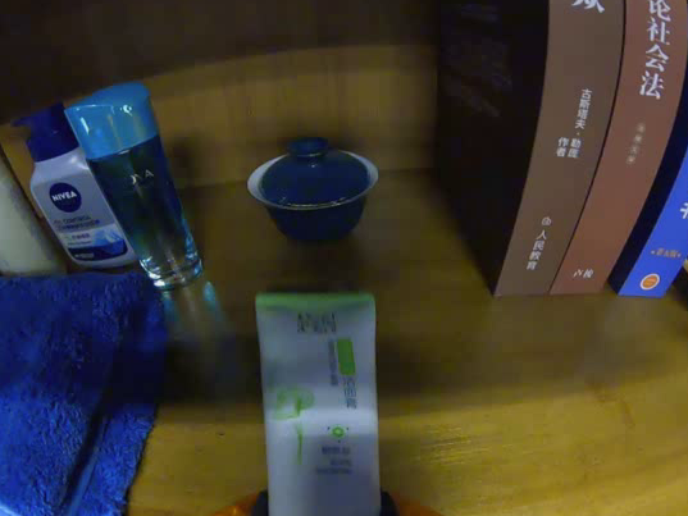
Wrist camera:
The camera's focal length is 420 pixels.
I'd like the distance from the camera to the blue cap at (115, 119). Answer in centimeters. 17.0 centimetres.
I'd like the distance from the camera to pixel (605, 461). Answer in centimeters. 13.1 centimetres.
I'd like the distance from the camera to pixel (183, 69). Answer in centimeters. 28.1 centimetres.
